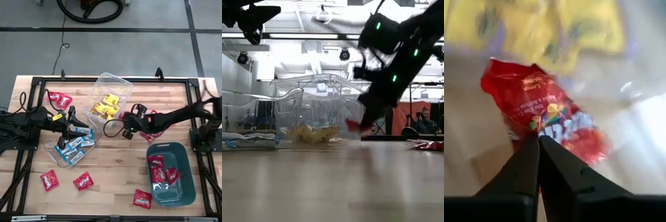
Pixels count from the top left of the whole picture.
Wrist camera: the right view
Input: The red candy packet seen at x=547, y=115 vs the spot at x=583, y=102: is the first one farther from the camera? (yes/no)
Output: No.
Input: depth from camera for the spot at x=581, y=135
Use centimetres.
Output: Approximately 13.4cm.
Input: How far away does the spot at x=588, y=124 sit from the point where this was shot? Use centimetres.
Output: Approximately 13.9cm.
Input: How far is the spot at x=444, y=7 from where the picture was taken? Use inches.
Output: Approximately 4.9in.
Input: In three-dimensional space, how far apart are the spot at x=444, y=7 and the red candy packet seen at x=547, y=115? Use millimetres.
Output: Approximately 82mm.
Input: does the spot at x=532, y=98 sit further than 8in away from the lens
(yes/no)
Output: No.
